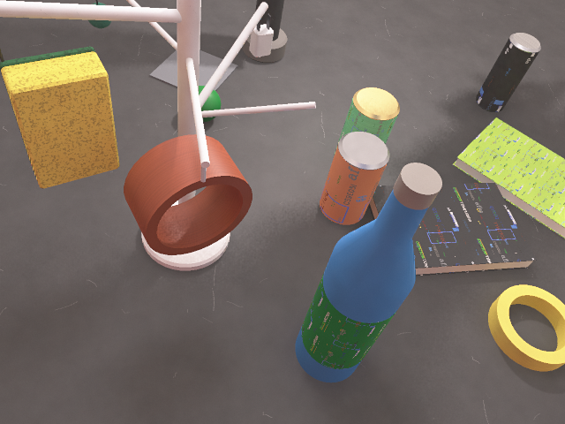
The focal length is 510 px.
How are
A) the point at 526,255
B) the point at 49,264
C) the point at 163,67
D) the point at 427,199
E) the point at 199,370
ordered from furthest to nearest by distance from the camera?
the point at 163,67 > the point at 526,255 > the point at 49,264 > the point at 199,370 > the point at 427,199

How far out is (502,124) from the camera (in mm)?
879

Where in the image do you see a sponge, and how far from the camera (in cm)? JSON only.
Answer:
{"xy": [64, 114], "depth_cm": 38.9}

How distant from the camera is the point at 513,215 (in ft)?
2.540

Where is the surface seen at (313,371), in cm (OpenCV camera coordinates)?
(3.4, 17.4, 56.0)

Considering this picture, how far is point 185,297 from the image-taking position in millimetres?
607

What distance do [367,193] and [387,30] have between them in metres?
0.528

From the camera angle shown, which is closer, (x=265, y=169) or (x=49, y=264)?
(x=49, y=264)

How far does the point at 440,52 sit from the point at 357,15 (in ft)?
0.620

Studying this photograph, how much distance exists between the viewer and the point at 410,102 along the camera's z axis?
2.973ft

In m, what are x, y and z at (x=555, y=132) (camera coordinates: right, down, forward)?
(0.491, -0.144, 0.919)

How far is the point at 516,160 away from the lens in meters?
0.827

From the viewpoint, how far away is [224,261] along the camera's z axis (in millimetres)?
645

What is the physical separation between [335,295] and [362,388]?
0.591 ft

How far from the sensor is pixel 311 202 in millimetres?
728

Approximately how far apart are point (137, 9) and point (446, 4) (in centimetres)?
94.7

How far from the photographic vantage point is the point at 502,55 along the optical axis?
0.855 metres

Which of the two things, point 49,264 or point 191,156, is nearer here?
point 191,156
